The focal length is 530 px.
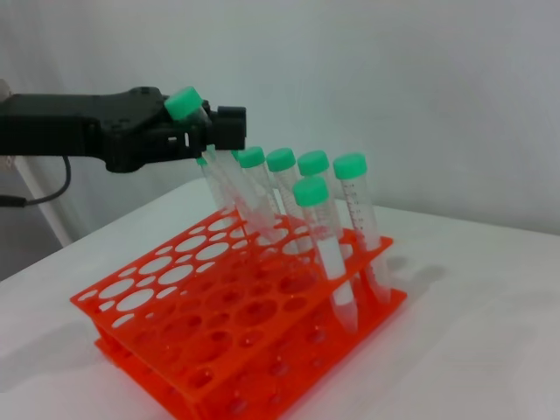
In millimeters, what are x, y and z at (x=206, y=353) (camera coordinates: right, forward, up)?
(-49, 326, -87)

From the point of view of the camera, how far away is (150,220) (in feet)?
2.329

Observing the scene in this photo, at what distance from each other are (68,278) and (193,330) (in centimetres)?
32.2

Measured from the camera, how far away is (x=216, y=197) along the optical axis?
49.8cm

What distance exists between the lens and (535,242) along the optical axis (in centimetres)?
42.3

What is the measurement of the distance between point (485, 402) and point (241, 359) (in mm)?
139

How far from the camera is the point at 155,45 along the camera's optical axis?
0.725 metres

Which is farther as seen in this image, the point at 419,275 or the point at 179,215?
the point at 179,215

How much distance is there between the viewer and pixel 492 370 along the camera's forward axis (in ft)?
1.046

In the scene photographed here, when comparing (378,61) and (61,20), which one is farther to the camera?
(61,20)

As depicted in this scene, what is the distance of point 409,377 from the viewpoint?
332mm

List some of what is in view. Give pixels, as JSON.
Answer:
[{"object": "test tube", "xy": [229, 178]}]

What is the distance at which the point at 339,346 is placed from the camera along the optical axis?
36.3 centimetres

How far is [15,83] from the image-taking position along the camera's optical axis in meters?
1.205

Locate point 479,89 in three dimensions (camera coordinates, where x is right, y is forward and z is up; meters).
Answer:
(0.154, 0.427, 0.097)

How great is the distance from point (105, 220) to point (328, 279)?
98.0 cm

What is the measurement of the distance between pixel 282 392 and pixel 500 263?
19.7cm

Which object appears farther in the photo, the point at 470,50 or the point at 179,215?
the point at 179,215
